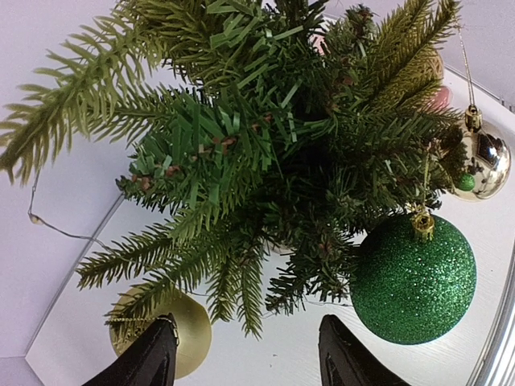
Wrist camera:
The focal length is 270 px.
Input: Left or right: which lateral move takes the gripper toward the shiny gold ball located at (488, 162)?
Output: Right
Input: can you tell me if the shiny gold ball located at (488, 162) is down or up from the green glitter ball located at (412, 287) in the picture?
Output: Up
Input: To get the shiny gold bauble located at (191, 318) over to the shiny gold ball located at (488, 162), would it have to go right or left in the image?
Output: Right
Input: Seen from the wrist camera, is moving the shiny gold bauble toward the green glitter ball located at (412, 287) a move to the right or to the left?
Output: Right
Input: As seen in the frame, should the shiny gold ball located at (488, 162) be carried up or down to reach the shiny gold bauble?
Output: Down
